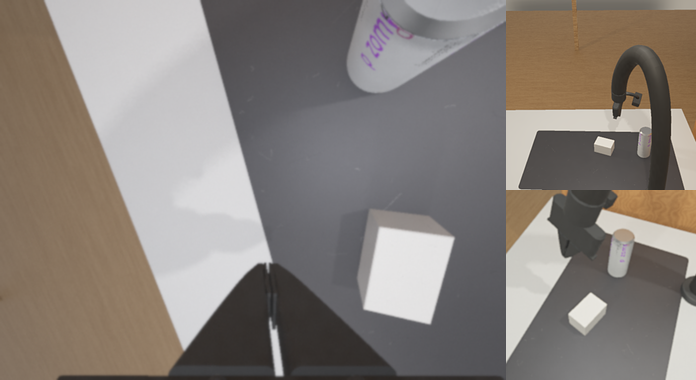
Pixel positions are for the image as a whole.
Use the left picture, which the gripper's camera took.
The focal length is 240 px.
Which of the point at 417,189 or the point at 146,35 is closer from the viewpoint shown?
the point at 417,189

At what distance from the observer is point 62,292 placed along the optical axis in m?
1.583

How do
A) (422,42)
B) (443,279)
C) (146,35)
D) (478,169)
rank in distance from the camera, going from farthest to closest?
1. (146,35)
2. (443,279)
3. (478,169)
4. (422,42)

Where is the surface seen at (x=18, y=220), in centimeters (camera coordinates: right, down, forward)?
(-151.5, 19.5, 154.1)

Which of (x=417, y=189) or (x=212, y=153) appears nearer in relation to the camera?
(x=417, y=189)

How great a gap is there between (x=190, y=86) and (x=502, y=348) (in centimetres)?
39.2

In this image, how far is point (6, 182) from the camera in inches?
58.57

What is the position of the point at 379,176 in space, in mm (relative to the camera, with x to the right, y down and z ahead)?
(115, -12, 217)

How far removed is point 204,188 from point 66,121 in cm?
136.8

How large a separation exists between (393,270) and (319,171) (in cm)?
10.3

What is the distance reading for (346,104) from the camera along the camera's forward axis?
21.1 centimetres

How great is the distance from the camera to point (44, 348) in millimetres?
1811

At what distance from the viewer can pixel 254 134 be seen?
0.241 metres

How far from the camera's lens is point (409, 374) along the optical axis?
0.829ft

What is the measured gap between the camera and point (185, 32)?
23.9 cm

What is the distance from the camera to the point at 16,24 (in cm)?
118.3

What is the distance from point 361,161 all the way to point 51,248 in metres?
1.922

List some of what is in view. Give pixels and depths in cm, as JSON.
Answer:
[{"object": "block", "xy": [402, 264], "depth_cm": 18.4}, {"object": "can", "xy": [413, 36], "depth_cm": 8.6}]
